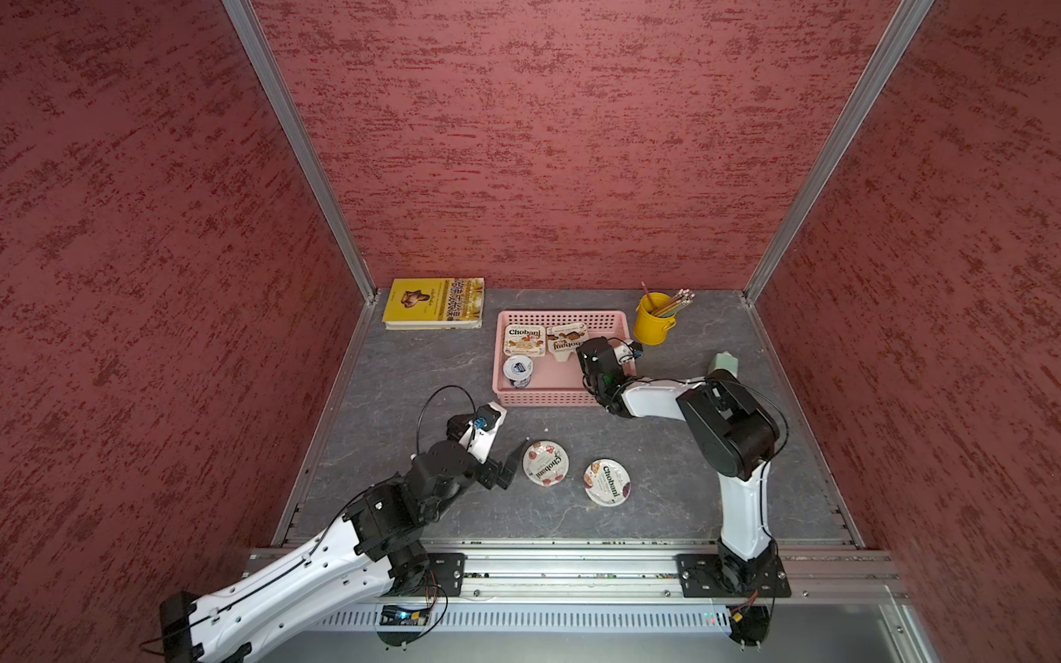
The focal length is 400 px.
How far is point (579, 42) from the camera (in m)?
0.76
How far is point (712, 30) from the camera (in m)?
0.74
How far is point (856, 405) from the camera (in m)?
0.86
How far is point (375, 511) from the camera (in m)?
0.53
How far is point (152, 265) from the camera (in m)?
0.57
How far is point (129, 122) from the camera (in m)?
0.55
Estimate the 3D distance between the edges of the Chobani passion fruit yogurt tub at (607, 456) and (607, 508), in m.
0.10
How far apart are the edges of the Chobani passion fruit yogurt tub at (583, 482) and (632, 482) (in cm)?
10.0
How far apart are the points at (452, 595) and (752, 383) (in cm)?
84.5
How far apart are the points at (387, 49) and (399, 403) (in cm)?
75.7
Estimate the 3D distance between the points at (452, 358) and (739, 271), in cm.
88.6
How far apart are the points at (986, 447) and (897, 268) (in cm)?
33.4
